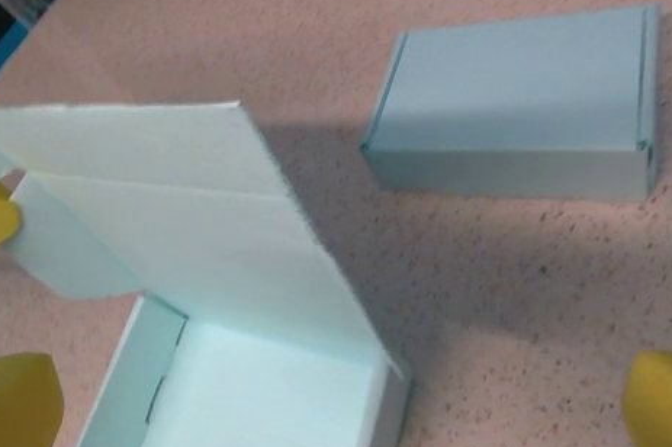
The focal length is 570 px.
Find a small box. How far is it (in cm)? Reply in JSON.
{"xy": [530, 106], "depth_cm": 30.2}
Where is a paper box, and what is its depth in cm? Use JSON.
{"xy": [253, 395], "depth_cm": 30.5}
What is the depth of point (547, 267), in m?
0.289
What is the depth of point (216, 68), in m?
0.532
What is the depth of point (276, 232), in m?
0.193
